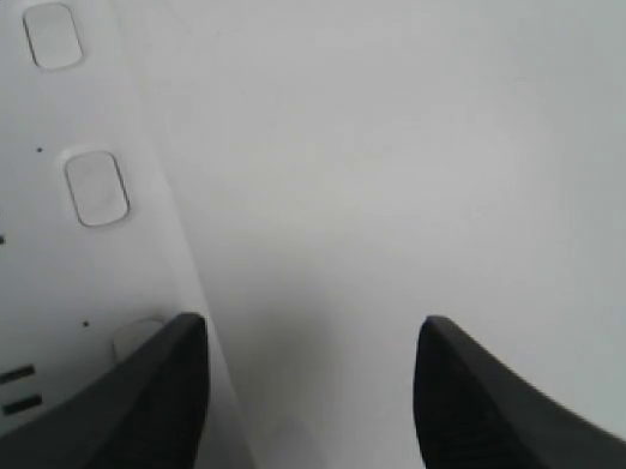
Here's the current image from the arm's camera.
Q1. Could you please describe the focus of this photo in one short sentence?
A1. The photo is rather soft and slightly blurry.

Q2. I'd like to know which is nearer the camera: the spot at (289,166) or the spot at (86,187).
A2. the spot at (86,187)

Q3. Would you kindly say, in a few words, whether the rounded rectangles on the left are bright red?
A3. No, they're whitish.

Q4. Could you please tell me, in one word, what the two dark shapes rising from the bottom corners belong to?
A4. Gripper

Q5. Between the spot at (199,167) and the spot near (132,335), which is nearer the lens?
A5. the spot near (132,335)

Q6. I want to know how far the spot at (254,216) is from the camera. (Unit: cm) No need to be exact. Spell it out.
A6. seventeen centimetres

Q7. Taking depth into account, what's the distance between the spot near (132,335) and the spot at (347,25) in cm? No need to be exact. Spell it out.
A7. twelve centimetres

